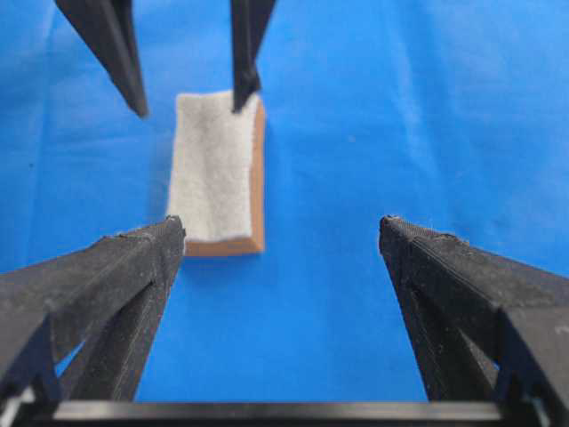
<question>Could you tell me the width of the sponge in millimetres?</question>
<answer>59</answer>
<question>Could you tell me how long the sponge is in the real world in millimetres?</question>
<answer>109</answer>
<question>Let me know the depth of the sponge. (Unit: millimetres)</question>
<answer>355</answer>
